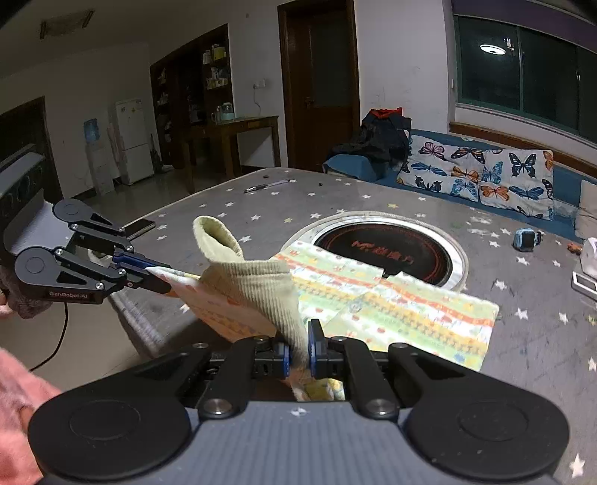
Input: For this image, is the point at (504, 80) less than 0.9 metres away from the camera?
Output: No.
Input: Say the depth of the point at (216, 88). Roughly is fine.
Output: 3.1 metres.
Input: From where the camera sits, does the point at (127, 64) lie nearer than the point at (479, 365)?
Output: No.
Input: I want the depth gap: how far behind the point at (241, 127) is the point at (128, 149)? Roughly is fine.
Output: 1.2 metres.
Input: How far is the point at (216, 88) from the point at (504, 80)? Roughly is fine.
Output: 3.5 metres.
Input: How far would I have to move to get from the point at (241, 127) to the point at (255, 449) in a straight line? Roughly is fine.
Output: 2.8 metres.
